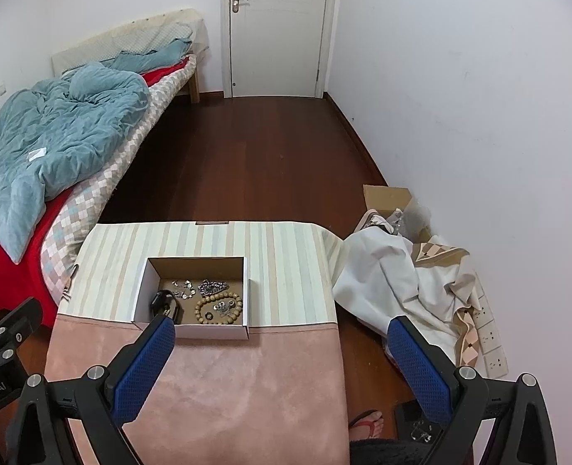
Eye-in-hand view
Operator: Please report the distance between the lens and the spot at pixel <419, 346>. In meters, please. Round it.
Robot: 0.08 m
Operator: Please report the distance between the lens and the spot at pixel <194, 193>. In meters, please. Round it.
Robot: 1.25 m
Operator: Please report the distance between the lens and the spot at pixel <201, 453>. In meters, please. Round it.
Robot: 0.26 m
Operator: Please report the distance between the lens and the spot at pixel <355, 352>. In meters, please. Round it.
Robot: 0.80 m
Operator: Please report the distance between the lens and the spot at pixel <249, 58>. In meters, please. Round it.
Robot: 1.87 m
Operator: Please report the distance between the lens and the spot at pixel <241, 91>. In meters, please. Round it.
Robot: 2.13 m
